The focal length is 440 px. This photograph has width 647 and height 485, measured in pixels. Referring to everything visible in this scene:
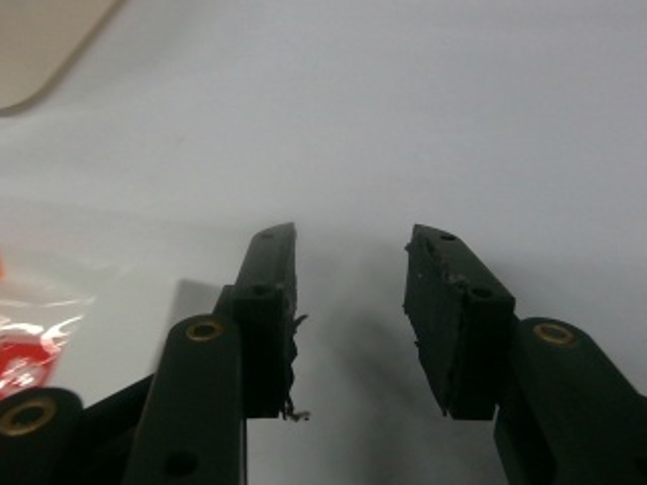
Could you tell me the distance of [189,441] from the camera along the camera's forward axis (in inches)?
2.00

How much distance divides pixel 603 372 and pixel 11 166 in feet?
0.692

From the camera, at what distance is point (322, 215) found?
0.480 ft

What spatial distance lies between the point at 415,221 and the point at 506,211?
2.8 cm

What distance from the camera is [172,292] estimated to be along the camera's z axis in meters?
0.138

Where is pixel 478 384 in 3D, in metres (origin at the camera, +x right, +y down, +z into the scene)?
(0.026, 0.024, 0.075)

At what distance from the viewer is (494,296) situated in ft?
0.236

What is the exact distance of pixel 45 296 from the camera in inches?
5.53

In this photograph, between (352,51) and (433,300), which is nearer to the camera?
(433,300)

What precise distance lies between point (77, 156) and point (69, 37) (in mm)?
72

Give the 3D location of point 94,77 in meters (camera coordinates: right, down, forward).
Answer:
(-0.108, -0.077, 0.201)

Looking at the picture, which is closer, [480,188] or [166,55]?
[480,188]

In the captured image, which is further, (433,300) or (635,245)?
(635,245)

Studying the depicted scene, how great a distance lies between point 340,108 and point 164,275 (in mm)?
91

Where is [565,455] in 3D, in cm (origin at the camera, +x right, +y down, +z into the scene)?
(2.8, 2.5, 5.2)

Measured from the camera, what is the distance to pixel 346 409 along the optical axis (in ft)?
0.380

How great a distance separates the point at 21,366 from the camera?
12.7 cm

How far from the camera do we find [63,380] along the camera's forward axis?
125 millimetres

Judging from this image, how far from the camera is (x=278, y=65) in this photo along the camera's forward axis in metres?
0.188

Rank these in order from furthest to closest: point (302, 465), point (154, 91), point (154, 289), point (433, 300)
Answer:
point (154, 91) > point (154, 289) > point (302, 465) > point (433, 300)

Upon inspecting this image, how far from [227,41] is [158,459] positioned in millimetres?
195

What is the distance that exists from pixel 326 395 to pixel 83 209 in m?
0.113

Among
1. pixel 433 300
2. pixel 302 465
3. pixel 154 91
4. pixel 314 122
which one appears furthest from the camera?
pixel 154 91
